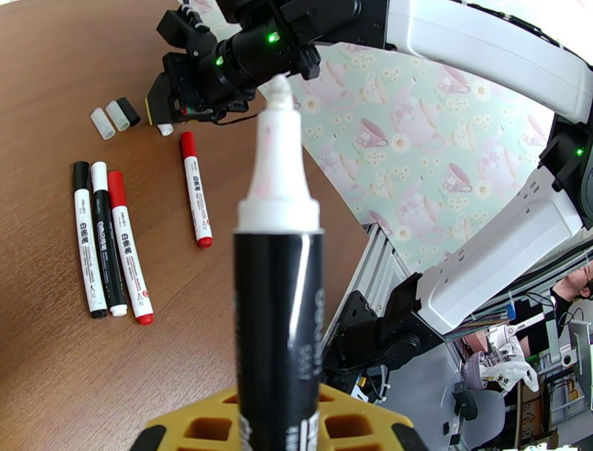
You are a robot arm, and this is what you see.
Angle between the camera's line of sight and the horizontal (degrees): 36 degrees
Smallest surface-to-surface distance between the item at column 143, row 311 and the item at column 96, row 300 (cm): 2.2 centimeters
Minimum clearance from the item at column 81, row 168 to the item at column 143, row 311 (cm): 2.2 centimeters
